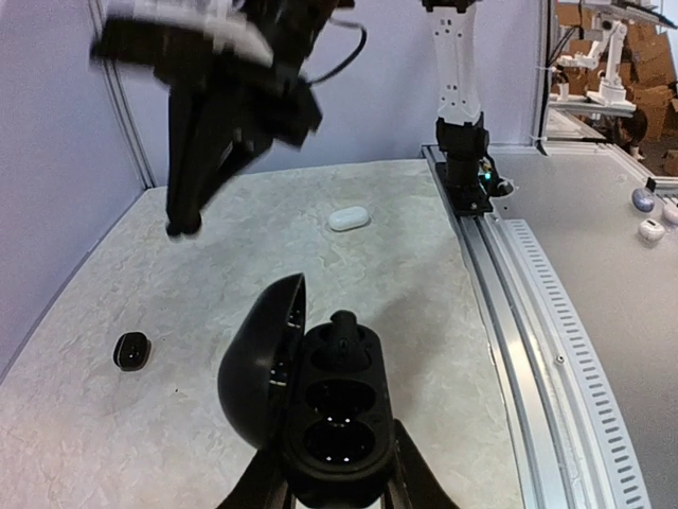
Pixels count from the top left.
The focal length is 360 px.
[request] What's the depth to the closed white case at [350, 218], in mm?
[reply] 581 mm
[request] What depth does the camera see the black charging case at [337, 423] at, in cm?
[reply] 7.2 cm
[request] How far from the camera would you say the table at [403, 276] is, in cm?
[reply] 47.9 cm
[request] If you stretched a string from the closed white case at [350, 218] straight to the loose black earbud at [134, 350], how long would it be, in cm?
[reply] 37.8 cm
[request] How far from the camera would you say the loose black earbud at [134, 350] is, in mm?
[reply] 399 mm
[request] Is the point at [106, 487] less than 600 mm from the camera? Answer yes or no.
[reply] yes
